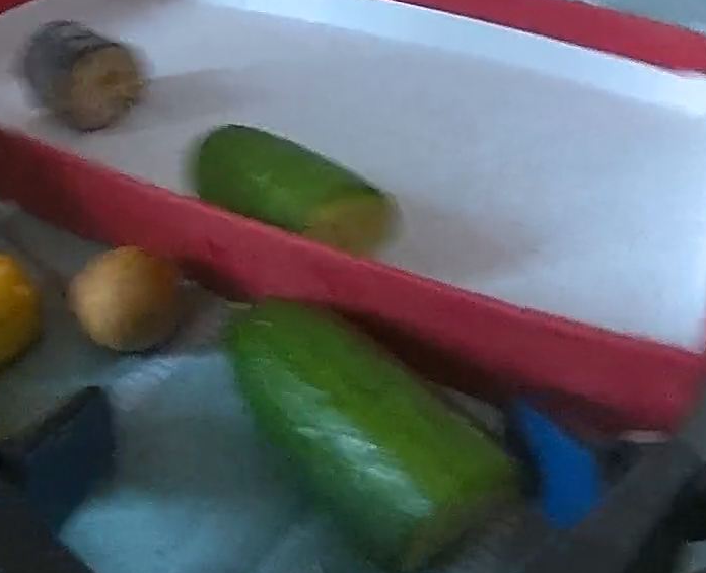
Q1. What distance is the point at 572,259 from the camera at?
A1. 21.8 centimeters from the camera.

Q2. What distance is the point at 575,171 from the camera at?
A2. 25.4 centimeters from the camera.

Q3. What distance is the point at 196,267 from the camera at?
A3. 19.7 centimeters from the camera.

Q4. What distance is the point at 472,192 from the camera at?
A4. 24.3 centimeters from the camera.

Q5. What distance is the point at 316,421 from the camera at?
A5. 14.4 centimeters from the camera.

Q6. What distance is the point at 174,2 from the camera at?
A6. 36.4 centimeters from the camera.

